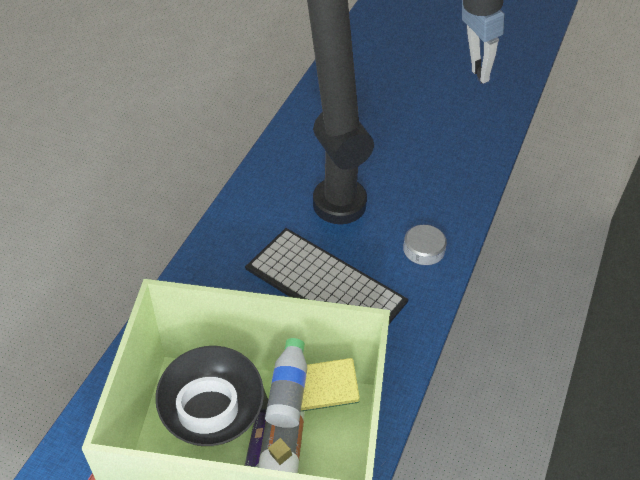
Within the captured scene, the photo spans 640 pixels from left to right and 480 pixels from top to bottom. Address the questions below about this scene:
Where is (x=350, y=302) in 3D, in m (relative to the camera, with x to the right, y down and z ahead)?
(0.058, 0.119, 1.522)

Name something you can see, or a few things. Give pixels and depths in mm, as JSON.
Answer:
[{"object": "sponge", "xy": [330, 385], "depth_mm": 1242}, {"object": "bowl", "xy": [210, 400], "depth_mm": 1241}]

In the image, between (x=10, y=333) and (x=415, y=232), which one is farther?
(x=10, y=333)

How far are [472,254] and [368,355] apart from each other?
0.395 metres

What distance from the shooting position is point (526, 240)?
2720 mm

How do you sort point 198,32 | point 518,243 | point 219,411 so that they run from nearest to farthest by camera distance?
point 219,411
point 518,243
point 198,32

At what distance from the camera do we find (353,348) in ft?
4.406

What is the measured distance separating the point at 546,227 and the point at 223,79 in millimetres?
1415

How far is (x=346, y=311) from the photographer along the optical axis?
1266 mm

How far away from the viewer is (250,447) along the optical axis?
128.3cm

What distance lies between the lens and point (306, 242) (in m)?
1.618

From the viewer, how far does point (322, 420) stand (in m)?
1.374

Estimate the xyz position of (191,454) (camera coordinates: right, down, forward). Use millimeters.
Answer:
(-214, 357, 1329)

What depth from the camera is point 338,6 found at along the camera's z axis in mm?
1286

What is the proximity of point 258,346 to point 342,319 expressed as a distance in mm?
181

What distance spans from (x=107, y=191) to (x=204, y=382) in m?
1.742

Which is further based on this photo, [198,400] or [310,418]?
[310,418]

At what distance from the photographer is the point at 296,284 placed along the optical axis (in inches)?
60.94
